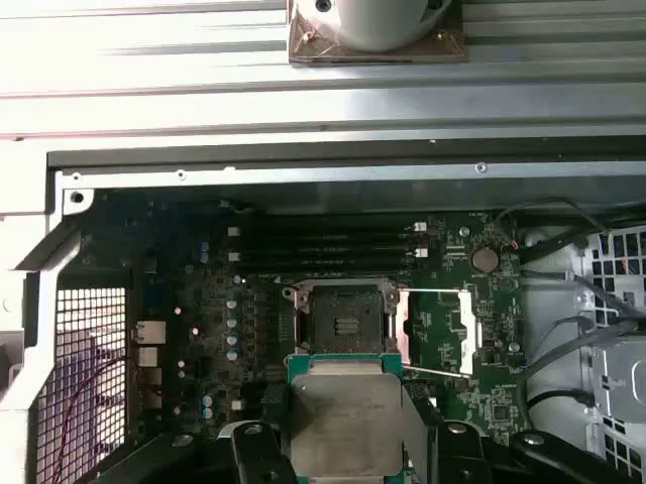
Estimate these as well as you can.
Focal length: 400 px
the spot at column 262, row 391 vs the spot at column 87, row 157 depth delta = 133 mm.
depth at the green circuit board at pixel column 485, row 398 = 318 mm.
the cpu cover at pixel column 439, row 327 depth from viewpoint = 323 mm.
